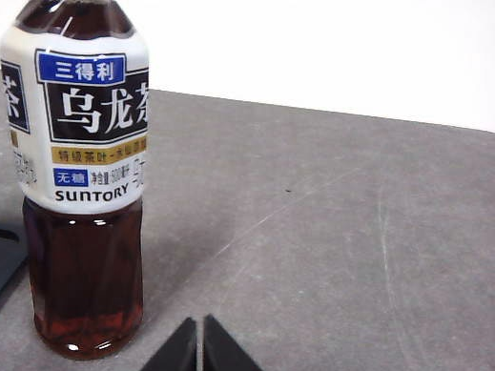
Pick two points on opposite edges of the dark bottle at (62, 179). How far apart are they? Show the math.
Physical size: about 5.6 cm
Edges: (19, 179), (142, 179)
Apparent size = 142 - 19 = 123 px
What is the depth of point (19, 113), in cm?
17.7
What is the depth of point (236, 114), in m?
0.631
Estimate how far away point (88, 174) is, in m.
0.183
